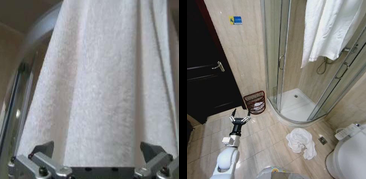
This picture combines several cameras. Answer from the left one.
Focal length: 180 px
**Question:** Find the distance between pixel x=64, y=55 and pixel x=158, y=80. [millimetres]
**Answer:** about 128 mm

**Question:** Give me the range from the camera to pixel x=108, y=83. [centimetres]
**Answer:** about 21.2 cm

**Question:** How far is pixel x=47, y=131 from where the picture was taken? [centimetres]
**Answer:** about 22.8 cm

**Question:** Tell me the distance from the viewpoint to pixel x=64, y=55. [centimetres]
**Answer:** about 25.9 cm

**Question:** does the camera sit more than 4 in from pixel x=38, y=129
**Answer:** yes

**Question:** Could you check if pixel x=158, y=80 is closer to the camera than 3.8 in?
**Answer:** no

